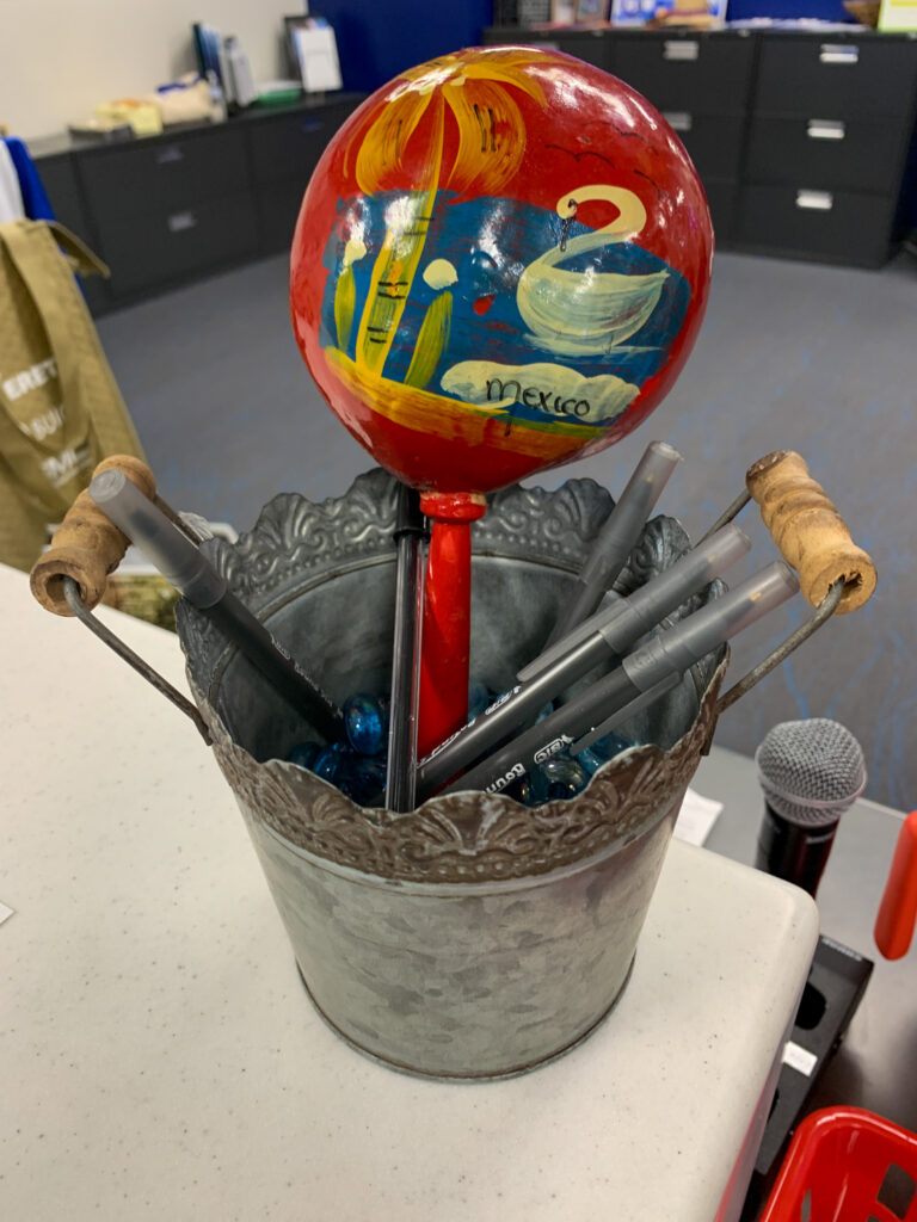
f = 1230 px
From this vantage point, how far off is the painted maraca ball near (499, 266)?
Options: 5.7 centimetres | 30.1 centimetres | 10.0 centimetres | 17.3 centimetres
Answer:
30.1 centimetres
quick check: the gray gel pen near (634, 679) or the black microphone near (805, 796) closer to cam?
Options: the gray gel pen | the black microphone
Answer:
the gray gel pen
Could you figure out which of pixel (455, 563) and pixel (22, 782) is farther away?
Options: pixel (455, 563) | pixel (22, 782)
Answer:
pixel (22, 782)
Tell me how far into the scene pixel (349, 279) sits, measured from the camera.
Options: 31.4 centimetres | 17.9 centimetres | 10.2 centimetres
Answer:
31.4 centimetres
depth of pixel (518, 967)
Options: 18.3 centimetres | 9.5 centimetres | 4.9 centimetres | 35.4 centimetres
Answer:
35.4 centimetres
